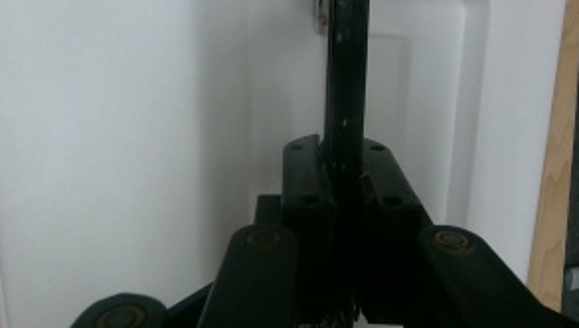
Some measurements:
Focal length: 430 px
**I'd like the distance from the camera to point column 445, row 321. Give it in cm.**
Roughly 6.2 centimetres from the viewpoint.

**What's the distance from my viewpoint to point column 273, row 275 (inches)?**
That's 2.6 inches.

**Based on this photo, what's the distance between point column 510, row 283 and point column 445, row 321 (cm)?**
Around 1.1 centimetres.

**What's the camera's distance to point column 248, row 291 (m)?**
About 0.063 metres from the camera.

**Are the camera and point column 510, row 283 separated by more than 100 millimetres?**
Nope.

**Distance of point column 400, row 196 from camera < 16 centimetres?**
Yep.

